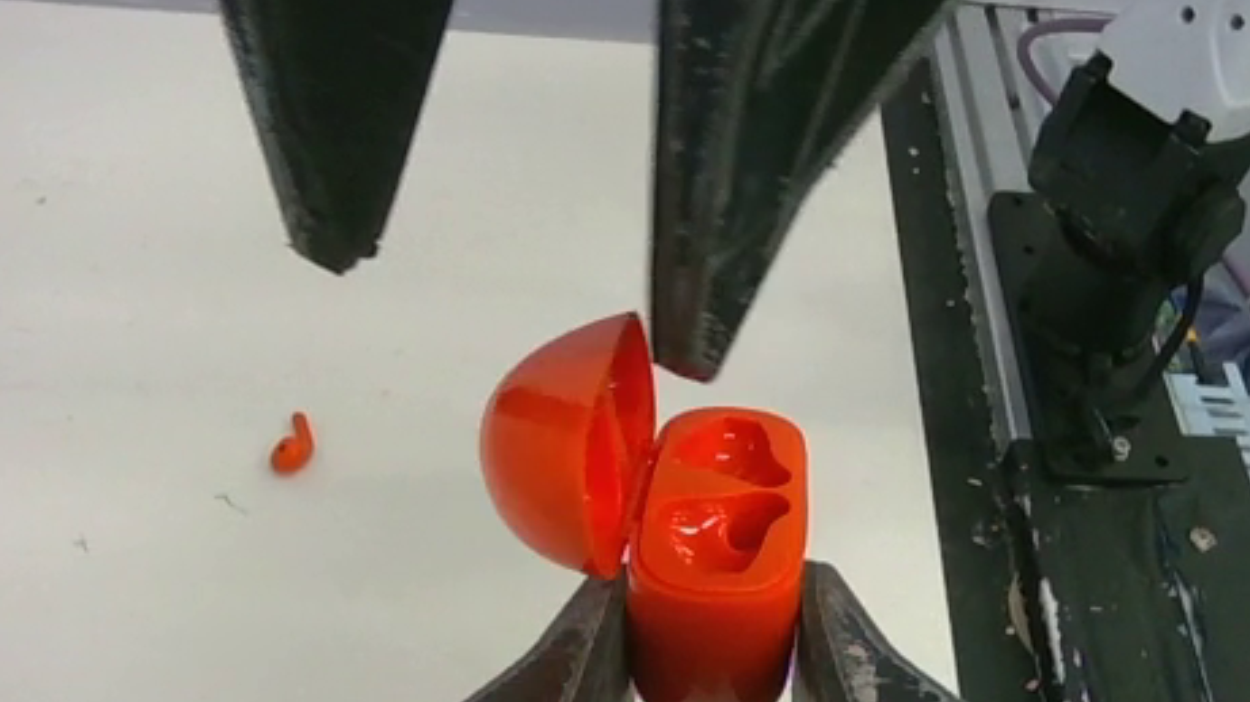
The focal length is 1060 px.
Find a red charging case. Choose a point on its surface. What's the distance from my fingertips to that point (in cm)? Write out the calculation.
Where the fingertips would meet: at (712, 584), depth ≈ 14.9 cm
Red charging case: at (703, 497), depth ≈ 12.6 cm
Ahead = object depth − fingertip depth = 12.6 − 14.9 = -2.3 cm
Right of the fingertips ≈ -0.1 cm
Down from the fingertips ≈ -1.3 cm
Total distance = √(ahead² + right² + down²) = √((-2.3)² + (-0.1)² + (-1.3)²) = 2.6 cm
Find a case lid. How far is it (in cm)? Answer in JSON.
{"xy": [565, 443], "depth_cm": 11.7}
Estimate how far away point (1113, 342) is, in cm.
51.1
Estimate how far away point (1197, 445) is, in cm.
50.3
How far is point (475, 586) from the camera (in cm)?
43.4
